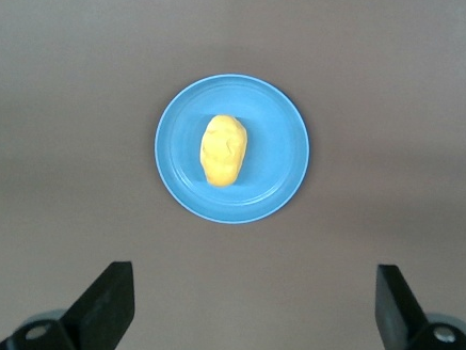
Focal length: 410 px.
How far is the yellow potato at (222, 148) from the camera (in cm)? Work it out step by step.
Real size ≈ 8.6 cm
Edges: (216, 185), (229, 115)
Size in pixels = sqrt((229 - 216)^2 + (185 - 115)^2) = 71 px
Depth = focal length * real size / size in pixels = 410 * 8.6 / 71 = 49.7 cm
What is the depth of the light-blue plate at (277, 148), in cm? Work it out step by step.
Real size ≈ 19.8 cm
Edges: (155, 148), (308, 148)
Size in pixels = 308 - 155 = 153 px
Depth = focal length * real size / size in pixels = 410 * 19.8 / 153 = 53.1 cm
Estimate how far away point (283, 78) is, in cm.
54.0
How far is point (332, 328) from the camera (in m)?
0.596
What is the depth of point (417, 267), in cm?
58.0
